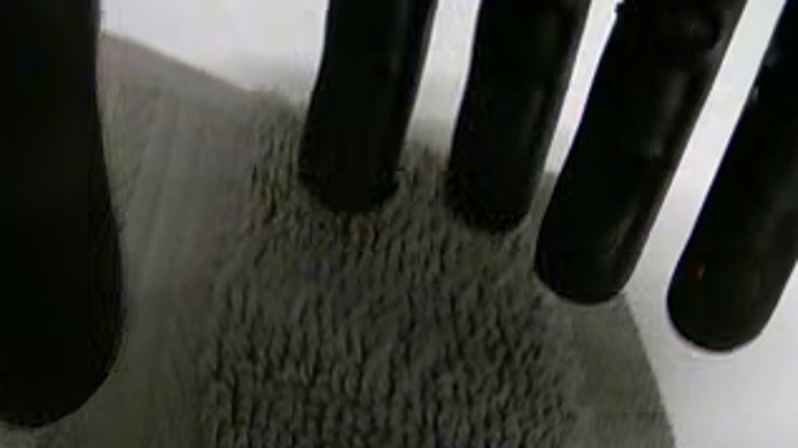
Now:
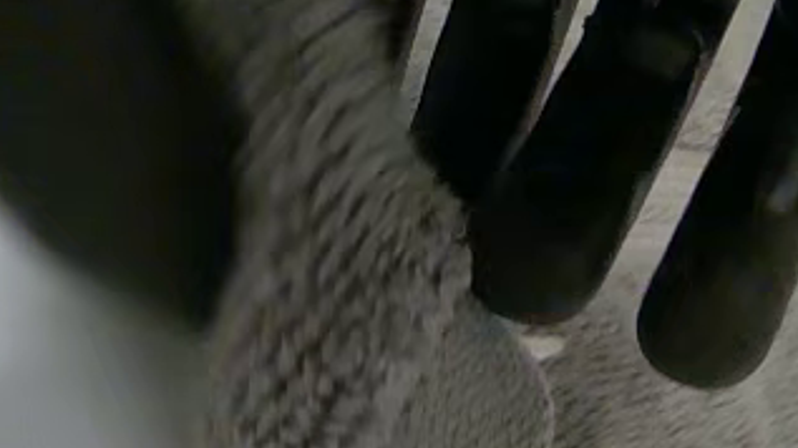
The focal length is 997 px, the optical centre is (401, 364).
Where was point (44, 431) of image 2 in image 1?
out of view
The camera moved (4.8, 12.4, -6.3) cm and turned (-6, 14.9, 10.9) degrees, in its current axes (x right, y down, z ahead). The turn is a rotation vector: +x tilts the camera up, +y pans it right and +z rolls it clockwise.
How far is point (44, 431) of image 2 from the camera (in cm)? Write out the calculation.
In image 1: out of view, so can't triangulate
Depth ≈ 12.0 cm
